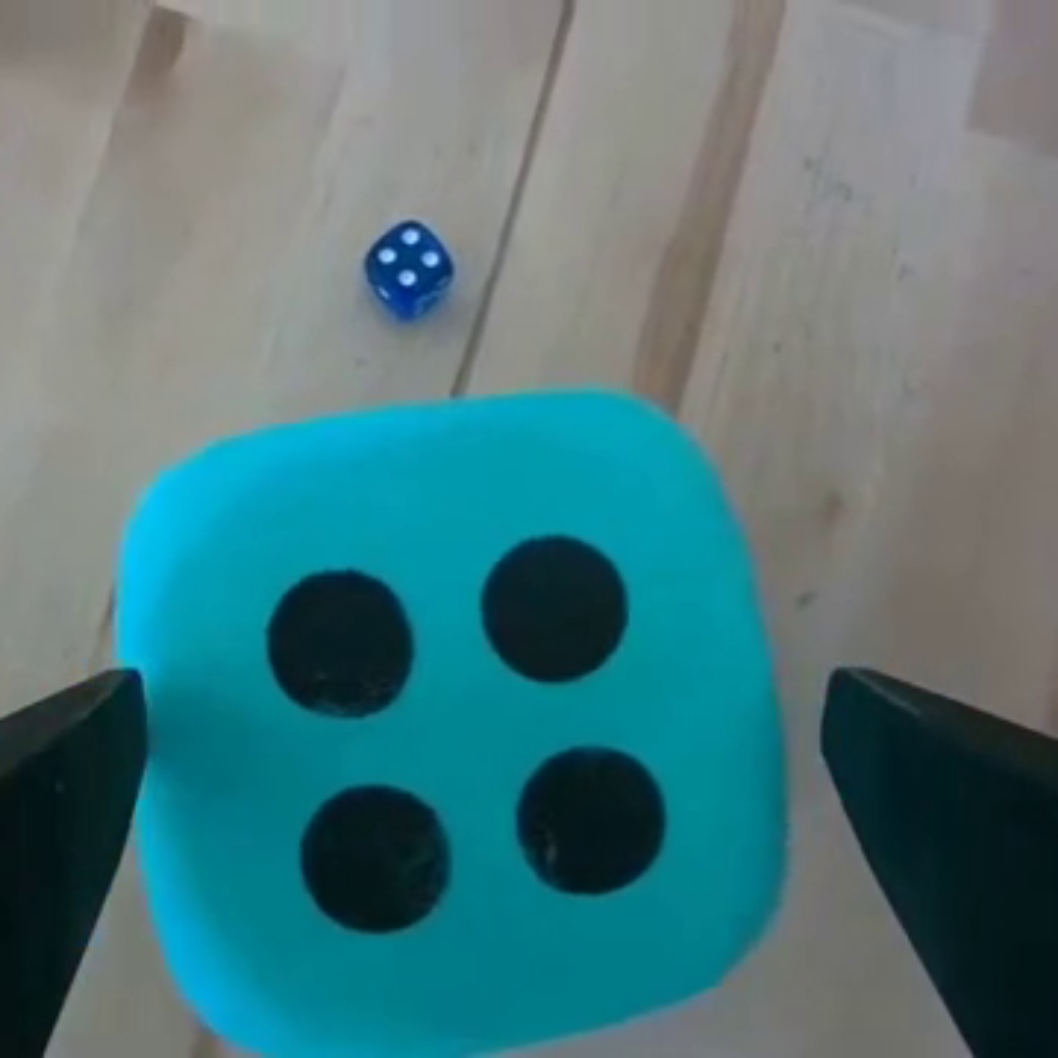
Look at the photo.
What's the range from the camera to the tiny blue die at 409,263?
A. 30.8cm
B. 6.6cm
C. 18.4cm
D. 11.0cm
C. 18.4cm
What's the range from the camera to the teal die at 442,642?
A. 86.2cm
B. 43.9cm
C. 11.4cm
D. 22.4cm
C. 11.4cm
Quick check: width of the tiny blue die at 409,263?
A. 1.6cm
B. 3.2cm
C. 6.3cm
A. 1.6cm
